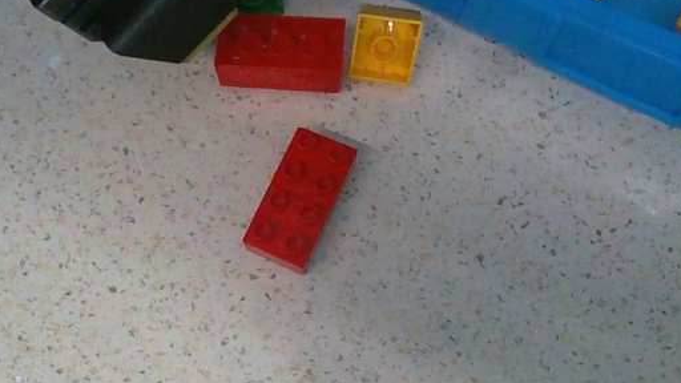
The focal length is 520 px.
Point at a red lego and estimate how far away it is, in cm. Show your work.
Pixel: (295, 206)
Edges: (271, 260), (326, 137)
Size in pixels = √((326 − 271)² + (260 − 137)²) = 135 px
Real size ≈ 6.5 cm
Distance from the camera = focal length × real size / size in pixels = 520 × 6.5 / 135 = 25.0 cm
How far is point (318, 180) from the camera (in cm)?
24.5
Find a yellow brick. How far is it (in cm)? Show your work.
Pixel: (387, 36)
Edges: (383, 81), (391, 8)
Size in pixels = √((391 − 383)² + (81 − 8)²) = 73 px
Real size ≈ 3.5 cm
Distance from the camera = focal length × real size / size in pixels = 520 × 3.5 / 73 = 24.9 cm
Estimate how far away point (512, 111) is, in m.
0.268
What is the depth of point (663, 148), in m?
0.258
